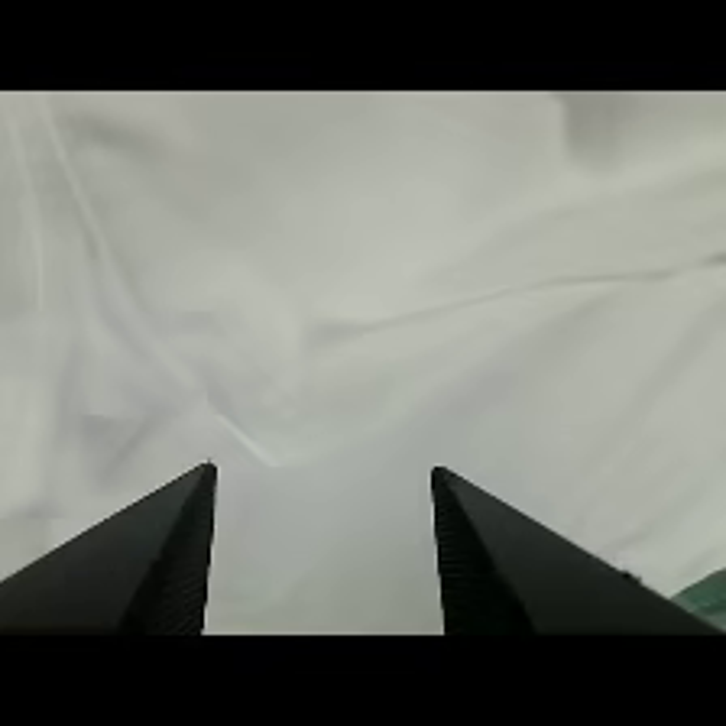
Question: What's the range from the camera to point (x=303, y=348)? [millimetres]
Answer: approx. 226 millimetres

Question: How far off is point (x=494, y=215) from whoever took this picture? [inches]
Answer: approx. 9.1 inches

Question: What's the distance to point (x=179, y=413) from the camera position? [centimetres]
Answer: approx. 21.8 centimetres

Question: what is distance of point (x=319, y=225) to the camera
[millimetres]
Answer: approx. 204 millimetres

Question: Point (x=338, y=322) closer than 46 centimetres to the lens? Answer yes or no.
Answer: yes

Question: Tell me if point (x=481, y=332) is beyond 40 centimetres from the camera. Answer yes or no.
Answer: no

